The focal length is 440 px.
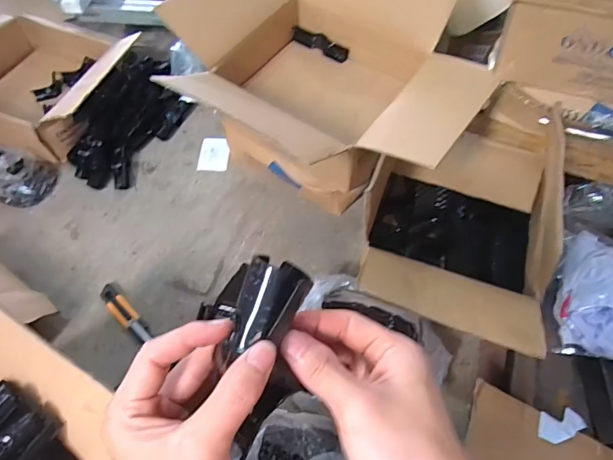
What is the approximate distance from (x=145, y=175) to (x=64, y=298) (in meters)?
0.320

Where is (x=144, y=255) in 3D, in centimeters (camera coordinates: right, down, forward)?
(-33.4, 5.3, 90.7)

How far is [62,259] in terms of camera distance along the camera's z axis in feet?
2.914

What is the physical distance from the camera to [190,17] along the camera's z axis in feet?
2.526

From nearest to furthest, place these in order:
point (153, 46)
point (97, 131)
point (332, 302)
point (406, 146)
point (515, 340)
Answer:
1. point (515, 340)
2. point (406, 146)
3. point (332, 302)
4. point (97, 131)
5. point (153, 46)

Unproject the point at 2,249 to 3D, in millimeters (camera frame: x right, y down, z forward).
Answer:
(-636, 40, 916)

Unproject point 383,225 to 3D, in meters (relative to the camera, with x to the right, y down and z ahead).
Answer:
(0.146, -0.008, 0.847)

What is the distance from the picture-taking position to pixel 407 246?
0.801m

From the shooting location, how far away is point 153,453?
0.232 m

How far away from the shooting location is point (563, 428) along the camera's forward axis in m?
0.684

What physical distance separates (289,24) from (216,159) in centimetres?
32.9

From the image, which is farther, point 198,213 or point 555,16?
point 198,213

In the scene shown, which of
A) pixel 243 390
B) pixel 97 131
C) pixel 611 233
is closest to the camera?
pixel 243 390

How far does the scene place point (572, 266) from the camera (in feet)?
2.445

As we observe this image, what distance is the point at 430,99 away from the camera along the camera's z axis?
0.724 metres

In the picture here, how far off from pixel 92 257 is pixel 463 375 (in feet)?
2.435

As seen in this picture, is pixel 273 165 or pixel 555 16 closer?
pixel 555 16

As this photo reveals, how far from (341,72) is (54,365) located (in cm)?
72.9

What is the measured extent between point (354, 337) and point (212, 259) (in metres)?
0.652

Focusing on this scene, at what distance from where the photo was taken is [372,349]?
26.9 cm

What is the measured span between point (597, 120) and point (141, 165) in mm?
898

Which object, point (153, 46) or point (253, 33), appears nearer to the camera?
point (253, 33)

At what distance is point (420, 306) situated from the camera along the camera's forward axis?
63.6 cm
